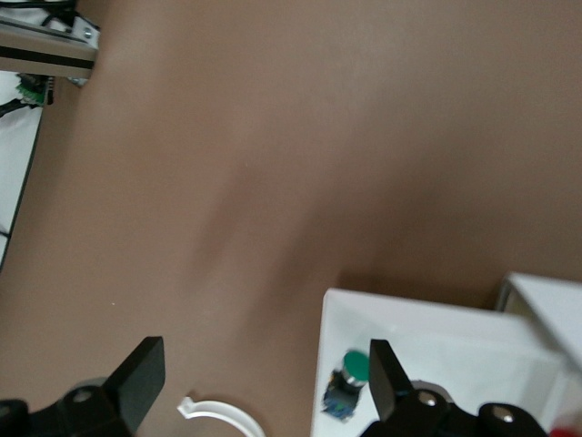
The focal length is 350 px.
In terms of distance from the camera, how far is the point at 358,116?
1.296 ft

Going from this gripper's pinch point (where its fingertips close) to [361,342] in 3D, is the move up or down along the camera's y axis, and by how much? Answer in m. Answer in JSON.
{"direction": "down", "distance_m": 0.083}

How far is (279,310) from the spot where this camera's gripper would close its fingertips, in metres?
0.34

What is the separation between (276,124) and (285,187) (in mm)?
76

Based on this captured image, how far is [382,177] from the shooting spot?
1.345 ft

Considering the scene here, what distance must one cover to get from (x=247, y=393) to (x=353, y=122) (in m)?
0.44

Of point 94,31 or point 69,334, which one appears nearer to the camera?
point 94,31

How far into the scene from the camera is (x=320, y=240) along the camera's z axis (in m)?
0.45

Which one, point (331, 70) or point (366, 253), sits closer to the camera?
point (331, 70)

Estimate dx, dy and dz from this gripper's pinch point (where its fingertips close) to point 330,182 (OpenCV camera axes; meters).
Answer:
(0.056, -0.105, 0.261)

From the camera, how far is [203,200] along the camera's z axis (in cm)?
46.8

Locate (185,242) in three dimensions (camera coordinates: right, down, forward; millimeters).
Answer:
(-152, 32, 493)

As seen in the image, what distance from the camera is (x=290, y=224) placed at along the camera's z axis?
45.2 centimetres

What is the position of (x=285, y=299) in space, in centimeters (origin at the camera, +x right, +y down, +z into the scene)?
(-1.0, 11.0, 48.6)

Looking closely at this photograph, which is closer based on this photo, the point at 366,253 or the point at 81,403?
the point at 81,403

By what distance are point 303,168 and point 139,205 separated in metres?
0.24

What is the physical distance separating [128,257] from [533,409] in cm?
52.9

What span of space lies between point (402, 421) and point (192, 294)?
46.2 centimetres

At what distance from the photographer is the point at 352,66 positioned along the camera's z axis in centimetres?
38.1

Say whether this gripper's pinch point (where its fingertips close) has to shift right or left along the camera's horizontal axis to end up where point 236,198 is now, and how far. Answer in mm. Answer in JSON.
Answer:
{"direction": "left", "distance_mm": 62}

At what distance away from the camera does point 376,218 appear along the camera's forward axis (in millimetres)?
427

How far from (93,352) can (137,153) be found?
36.7cm

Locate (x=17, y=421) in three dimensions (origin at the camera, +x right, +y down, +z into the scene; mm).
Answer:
(-76, 56, 97)

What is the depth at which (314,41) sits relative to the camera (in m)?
0.38

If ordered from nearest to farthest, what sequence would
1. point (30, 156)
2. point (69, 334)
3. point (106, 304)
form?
1. point (30, 156)
2. point (106, 304)
3. point (69, 334)

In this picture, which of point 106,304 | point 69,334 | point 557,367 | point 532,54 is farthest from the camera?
point 69,334

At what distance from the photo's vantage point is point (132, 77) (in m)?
0.44
